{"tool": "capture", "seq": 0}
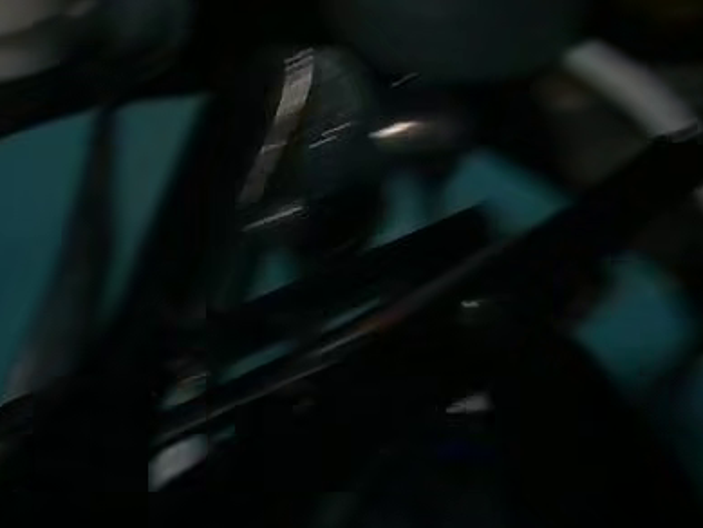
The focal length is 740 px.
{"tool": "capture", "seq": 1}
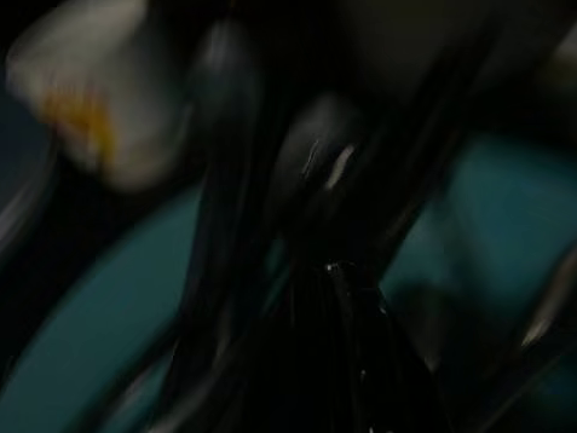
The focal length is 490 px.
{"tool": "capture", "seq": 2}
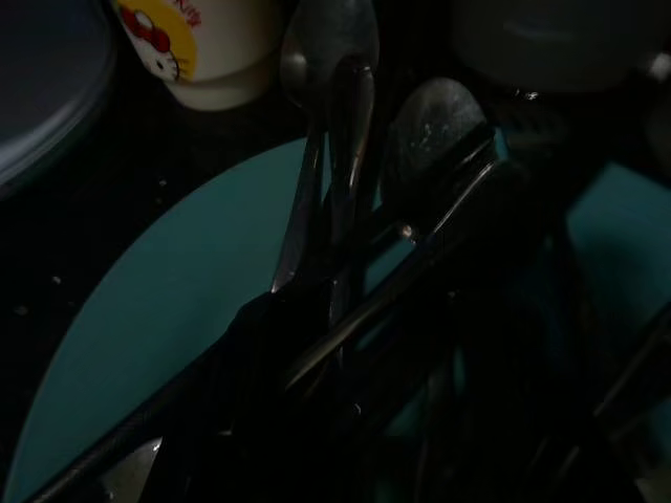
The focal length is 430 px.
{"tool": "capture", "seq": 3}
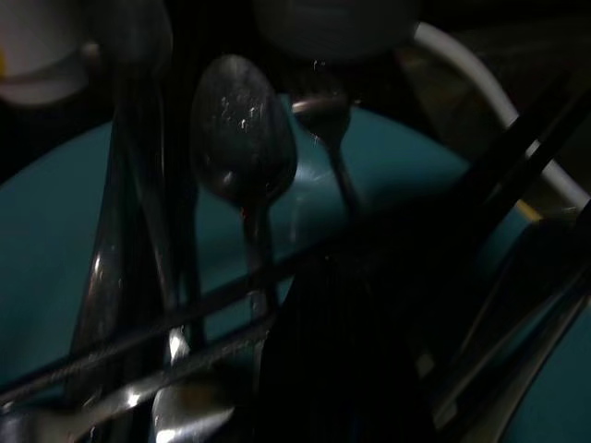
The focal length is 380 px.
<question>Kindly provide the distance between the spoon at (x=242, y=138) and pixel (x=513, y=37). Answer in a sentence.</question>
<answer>That's roughly 22.2 centimeters.</answer>
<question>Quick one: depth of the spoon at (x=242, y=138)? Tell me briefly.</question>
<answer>Roughly 13.8 centimeters.</answer>
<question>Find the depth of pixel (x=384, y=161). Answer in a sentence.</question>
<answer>It's roughly 14.5 centimeters from the lens.</answer>
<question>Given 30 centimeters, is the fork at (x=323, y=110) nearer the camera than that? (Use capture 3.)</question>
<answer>Yes</answer>
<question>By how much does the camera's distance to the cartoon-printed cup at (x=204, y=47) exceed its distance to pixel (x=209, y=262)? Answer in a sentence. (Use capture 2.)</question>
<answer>The cartoon-printed cup at (x=204, y=47) is farther by 4.7 centimeters.</answer>
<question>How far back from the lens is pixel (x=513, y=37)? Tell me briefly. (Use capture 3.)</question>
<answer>25.0 centimeters from the camera.</answer>
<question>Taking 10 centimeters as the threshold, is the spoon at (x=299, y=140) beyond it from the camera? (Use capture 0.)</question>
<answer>Yes</answer>
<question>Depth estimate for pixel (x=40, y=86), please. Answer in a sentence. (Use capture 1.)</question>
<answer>I'd say 23.4 centimeters.</answer>
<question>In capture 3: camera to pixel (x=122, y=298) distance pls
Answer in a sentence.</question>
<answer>Its depth is about 9.8 centimeters.</answer>
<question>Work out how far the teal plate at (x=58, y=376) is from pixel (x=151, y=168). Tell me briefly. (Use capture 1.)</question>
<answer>About 12.4 centimeters, straight-line.</answer>
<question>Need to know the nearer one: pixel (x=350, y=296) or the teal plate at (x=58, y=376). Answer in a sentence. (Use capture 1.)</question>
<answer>Pixel (x=350, y=296) is nearer the lens.</answer>
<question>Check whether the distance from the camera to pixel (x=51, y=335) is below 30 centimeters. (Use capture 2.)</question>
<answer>Yes</answer>
